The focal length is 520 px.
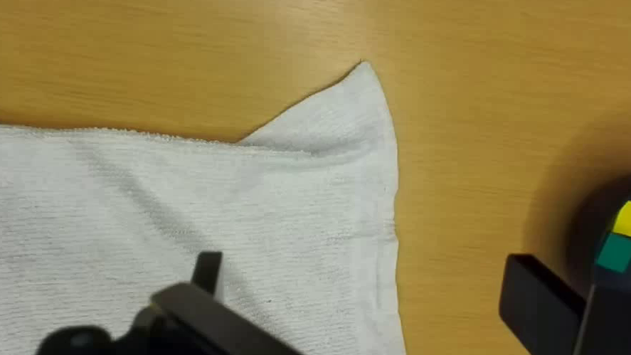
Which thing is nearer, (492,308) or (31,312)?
(31,312)

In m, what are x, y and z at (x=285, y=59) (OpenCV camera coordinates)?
(-0.025, -0.096, 0.426)

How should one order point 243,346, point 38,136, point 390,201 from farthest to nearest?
1. point 390,201
2. point 38,136
3. point 243,346

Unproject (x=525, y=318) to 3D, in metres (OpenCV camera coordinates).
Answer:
(0.059, 0.040, 0.154)

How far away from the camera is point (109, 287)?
42.5cm

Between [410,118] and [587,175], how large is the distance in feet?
0.625

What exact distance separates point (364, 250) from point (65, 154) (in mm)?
267

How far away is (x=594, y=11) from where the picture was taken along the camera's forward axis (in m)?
0.486

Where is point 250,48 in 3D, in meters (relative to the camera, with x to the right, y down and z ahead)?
(-0.052, -0.103, 0.417)

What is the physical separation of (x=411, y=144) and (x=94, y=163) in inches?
10.55

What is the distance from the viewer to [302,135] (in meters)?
0.441

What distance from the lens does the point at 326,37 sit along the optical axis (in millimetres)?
430

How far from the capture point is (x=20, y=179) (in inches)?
15.21

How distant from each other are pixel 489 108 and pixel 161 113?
28.5cm

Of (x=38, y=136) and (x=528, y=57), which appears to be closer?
(x=38, y=136)

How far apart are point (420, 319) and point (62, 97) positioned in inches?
14.78

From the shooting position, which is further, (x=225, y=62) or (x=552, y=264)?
(x=552, y=264)

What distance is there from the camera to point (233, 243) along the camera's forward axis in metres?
0.443

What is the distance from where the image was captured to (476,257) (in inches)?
20.10

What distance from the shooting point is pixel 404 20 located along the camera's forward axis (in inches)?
17.47

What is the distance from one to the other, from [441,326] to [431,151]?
175 millimetres

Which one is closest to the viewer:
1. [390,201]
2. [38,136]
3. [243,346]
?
[243,346]

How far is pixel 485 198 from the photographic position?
0.499 meters
